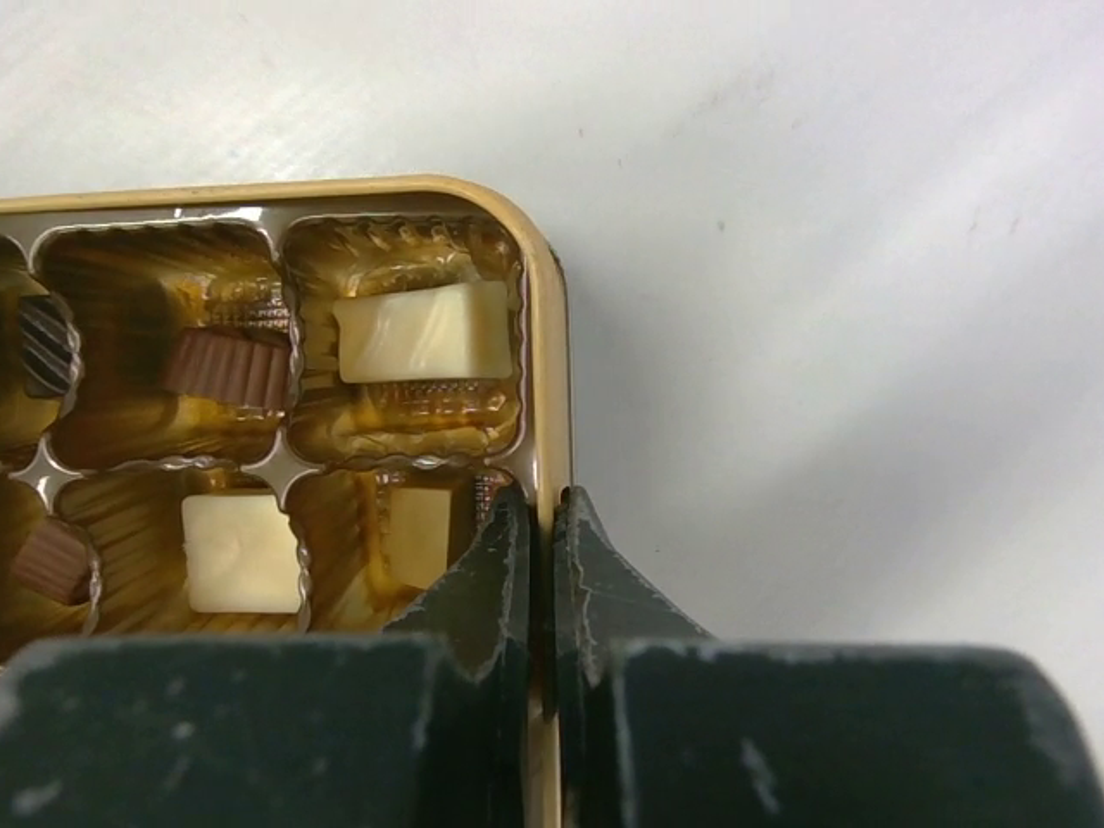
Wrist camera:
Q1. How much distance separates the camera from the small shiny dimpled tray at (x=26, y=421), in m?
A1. 0.163

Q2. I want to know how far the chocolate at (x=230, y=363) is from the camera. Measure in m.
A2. 0.157

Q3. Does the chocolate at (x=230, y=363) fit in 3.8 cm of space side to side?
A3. Yes.

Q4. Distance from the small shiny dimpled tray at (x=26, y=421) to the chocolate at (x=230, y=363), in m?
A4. 0.050

